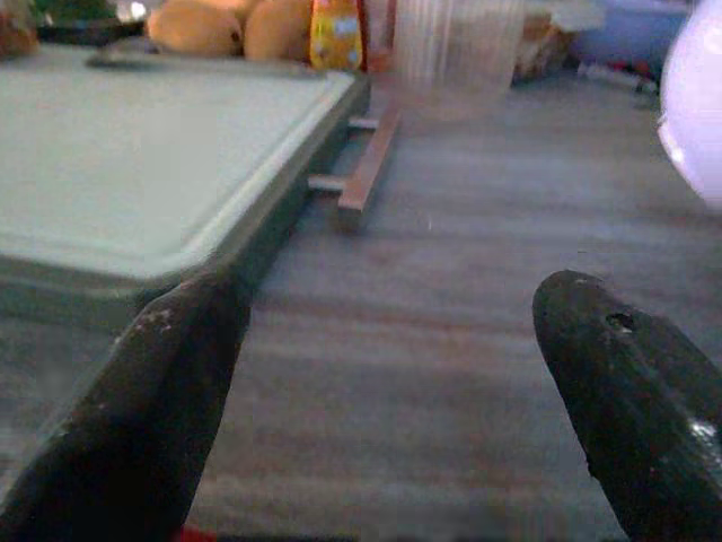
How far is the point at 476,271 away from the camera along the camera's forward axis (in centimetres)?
18.8

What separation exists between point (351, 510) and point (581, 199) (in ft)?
0.67

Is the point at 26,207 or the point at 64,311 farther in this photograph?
the point at 26,207

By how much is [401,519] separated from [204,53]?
0.38 m

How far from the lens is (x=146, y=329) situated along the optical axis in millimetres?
68

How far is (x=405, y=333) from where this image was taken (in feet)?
0.52

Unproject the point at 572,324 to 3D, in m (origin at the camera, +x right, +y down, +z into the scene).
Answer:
(0.036, 0.010, 0.081)

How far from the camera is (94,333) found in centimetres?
14.6

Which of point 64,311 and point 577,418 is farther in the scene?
point 64,311

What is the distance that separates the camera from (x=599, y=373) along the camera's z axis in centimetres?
7.2

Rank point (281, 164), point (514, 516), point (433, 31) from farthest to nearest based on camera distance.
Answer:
point (433, 31), point (281, 164), point (514, 516)

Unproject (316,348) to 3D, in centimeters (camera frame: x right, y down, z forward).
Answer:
(-1.7, 2.5, 14.9)

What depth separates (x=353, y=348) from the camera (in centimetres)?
15.0

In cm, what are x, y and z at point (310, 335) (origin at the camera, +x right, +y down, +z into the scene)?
(-1.9, 2.2, 15.3)

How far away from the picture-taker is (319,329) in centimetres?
15.6

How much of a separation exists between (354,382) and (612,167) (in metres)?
0.23

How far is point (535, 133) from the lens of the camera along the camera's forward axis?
0.33m

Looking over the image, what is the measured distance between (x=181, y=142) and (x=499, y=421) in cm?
19.3

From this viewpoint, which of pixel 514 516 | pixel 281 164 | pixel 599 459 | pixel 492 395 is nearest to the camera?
pixel 599 459

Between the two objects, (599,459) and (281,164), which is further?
(281,164)

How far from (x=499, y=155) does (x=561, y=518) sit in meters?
0.23

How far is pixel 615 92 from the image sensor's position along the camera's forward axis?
16.58 inches
